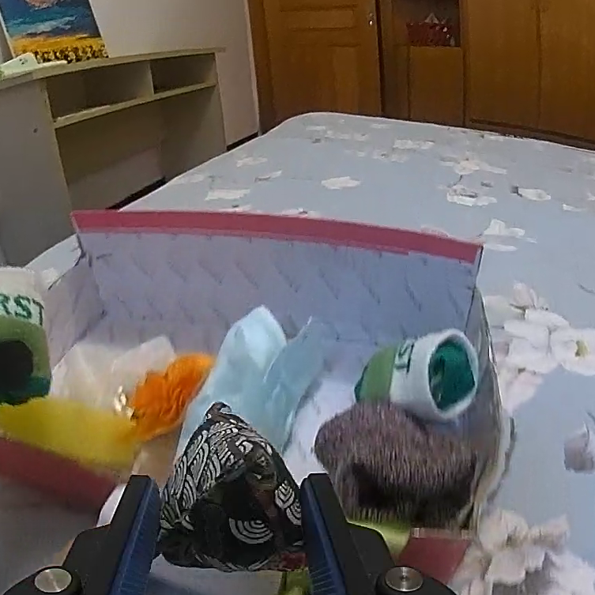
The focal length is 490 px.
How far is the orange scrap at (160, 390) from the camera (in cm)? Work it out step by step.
True size ≈ 2.7 cm
Endpoints: (141, 379), (188, 406)
Apparent size = √((188 - 141)² + (406 - 379)²) = 54 px
Distance = focal length × true size / apparent size = 490 × 2.7 / 54 = 24.5 cm
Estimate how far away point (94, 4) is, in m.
1.58
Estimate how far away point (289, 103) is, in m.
3.09
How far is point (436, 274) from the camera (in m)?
0.26
